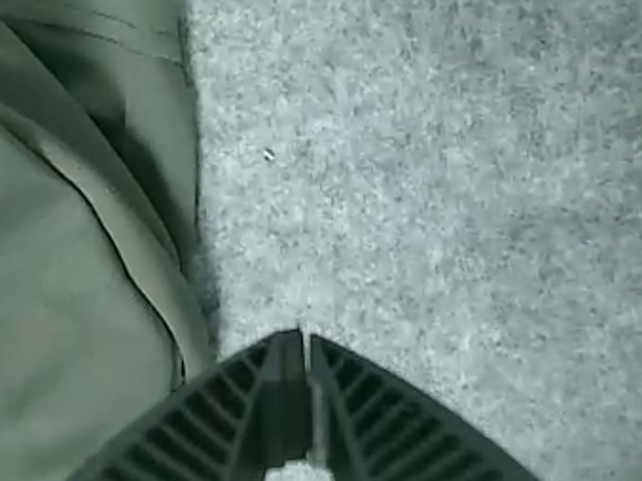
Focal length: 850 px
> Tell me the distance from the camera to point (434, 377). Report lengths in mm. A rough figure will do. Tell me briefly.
253 mm, roughly.
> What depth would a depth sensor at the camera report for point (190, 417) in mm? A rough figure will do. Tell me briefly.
Looks like 109 mm.
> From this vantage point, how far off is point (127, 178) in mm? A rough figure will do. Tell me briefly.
Maybe 232 mm.
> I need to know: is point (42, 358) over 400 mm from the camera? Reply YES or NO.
NO
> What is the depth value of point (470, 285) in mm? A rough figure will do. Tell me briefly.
The depth is 247 mm.
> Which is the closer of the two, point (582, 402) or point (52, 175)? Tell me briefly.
Point (52, 175) is closest.
